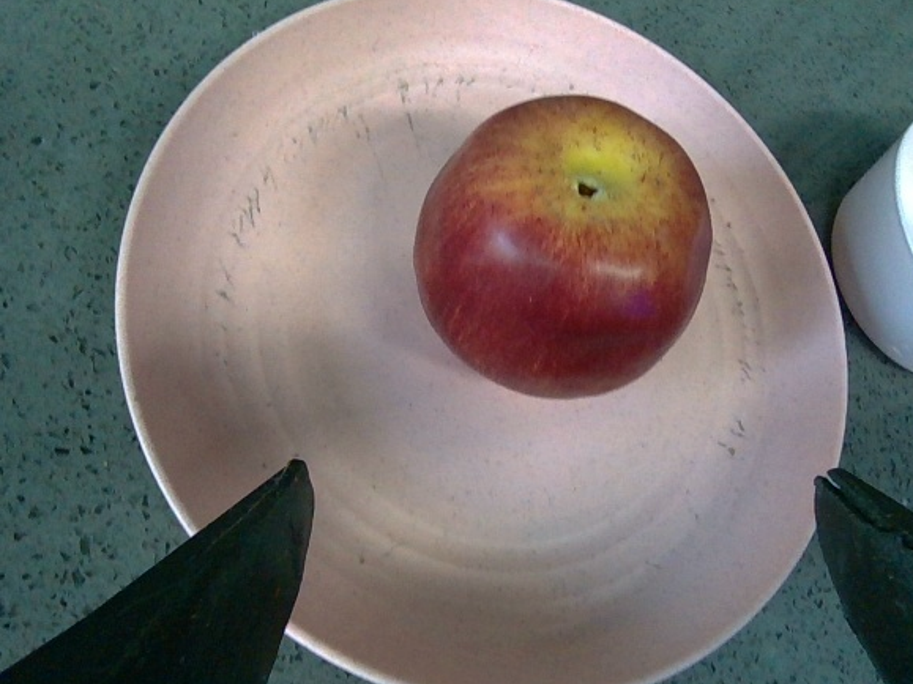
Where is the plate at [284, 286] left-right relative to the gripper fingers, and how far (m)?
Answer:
left by 0.075 m
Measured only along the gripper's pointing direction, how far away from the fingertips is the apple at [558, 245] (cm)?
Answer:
5.8 cm
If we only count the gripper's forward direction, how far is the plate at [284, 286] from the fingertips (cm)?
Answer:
9.9 cm
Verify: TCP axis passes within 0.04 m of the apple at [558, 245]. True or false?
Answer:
true
